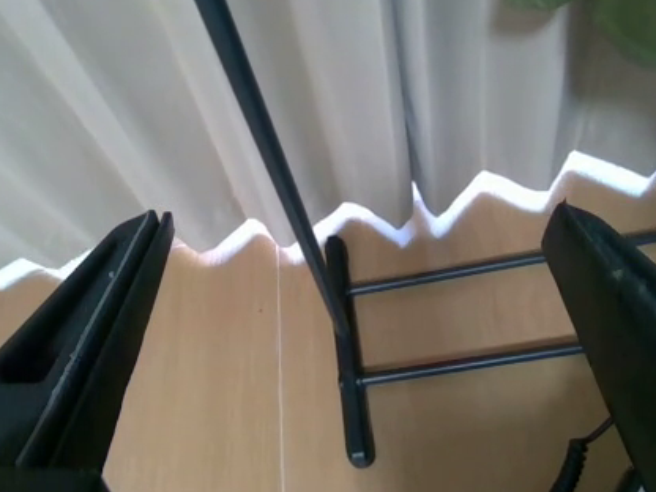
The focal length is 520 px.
Pixel <647, 387> lies at roughly 12.2 cm from the camera.
Measured from the camera, pixel <229, 224> is 103.1 cm away.
In this image, the depth of pixel <502, 98> is roughly 79.8 cm.
The depth at pixel <555, 442> is 73.2 cm.
The depth at pixel <276, 303> is 96.3 cm.
Seen from the camera, pixel <641, 265> lies at a depth of 13.8 cm.
